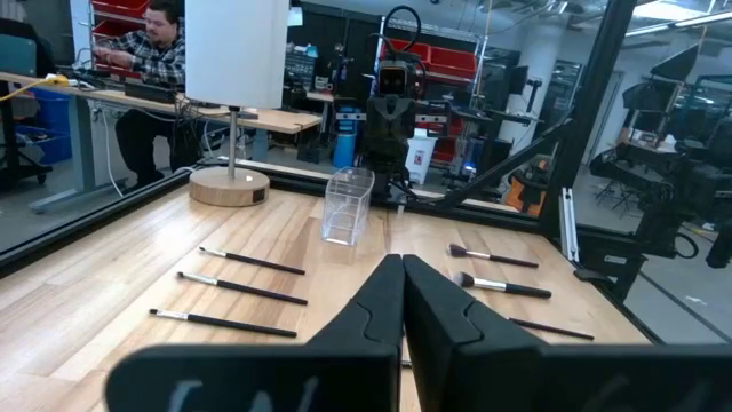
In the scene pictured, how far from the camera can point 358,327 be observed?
0.064m

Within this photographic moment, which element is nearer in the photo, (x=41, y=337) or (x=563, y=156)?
(x=41, y=337)

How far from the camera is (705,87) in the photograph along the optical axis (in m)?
3.971

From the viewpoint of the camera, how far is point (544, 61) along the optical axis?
13.243ft

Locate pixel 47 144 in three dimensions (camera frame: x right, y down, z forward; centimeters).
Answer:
(-237.2, -47.4, 270.1)

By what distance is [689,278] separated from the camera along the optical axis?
9.841ft

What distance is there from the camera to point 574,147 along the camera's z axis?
2.329ft

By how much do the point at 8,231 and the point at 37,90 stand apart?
130.7cm

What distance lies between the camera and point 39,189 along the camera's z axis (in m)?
2.476

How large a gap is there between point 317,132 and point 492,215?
1880mm

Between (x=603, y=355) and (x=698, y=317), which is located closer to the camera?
(x=603, y=355)

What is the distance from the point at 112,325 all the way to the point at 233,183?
359mm

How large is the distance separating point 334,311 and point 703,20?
18.172 feet

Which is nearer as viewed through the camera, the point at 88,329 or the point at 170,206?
the point at 88,329

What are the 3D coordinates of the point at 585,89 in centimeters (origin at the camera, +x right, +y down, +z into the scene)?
(39.9, -22.0, 67.9)

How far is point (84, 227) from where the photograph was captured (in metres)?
0.465

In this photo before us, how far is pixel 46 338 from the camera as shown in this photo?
0.302 meters
